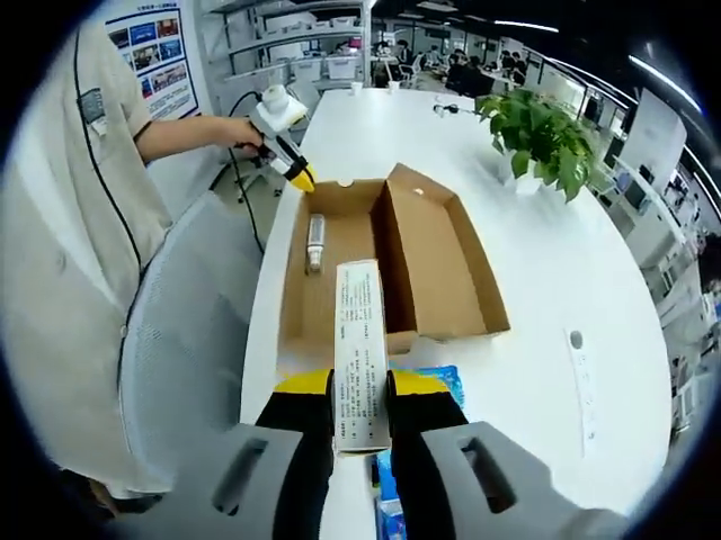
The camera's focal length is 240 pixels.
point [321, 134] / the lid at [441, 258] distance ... 0.67 m
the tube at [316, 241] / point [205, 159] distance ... 2.01 m
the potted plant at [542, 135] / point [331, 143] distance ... 0.63 m
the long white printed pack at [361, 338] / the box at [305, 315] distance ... 0.26 m
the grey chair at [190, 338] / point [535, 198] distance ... 0.88 m
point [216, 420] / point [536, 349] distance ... 0.54 m
